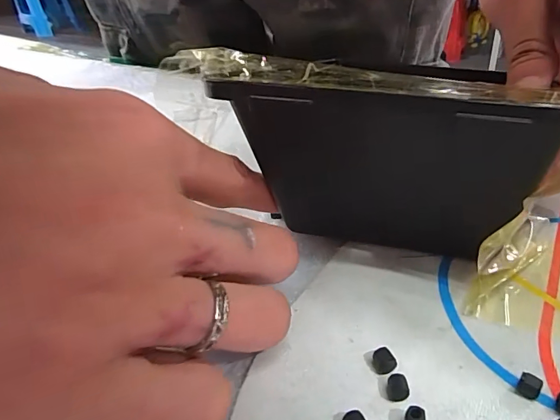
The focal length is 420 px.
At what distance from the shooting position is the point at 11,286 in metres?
0.09

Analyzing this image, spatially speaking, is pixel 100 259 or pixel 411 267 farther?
pixel 411 267

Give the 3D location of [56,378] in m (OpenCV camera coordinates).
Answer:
(-0.041, 0.033, 0.088)

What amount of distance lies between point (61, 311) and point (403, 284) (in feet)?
0.33

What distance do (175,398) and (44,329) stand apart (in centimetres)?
2.8

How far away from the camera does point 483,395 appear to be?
0.10 meters

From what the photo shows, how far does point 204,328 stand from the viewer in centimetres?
10.4

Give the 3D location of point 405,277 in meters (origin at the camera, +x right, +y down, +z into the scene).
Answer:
(0.047, 0.025, 0.146)

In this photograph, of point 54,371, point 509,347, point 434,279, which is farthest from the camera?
point 434,279

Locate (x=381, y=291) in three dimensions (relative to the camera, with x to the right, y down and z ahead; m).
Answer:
(0.036, 0.029, 0.141)

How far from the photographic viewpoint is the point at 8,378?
0.09 meters

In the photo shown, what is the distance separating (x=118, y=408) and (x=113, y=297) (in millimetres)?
22

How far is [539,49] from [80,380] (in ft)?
0.63

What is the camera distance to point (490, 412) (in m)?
0.10

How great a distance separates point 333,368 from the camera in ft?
0.38

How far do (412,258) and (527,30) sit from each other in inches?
4.31

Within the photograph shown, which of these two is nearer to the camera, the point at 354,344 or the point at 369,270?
the point at 354,344

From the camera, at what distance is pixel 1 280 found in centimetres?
8.8

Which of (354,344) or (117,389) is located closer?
(117,389)

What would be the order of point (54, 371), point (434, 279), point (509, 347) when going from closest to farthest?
1. point (54, 371)
2. point (509, 347)
3. point (434, 279)

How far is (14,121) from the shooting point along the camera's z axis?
0.317 ft

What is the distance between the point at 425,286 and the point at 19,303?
0.369 feet

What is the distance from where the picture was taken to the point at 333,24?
0.38 m
